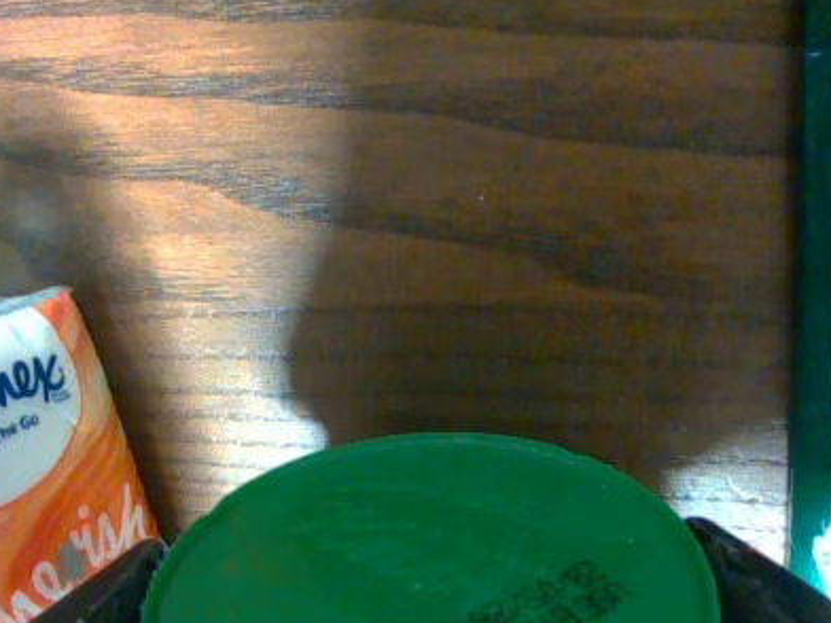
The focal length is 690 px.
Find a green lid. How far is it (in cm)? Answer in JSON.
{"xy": [446, 577], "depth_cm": 7.5}
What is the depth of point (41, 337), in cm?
10.9
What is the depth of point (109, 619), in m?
0.08
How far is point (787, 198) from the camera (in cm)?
9.0
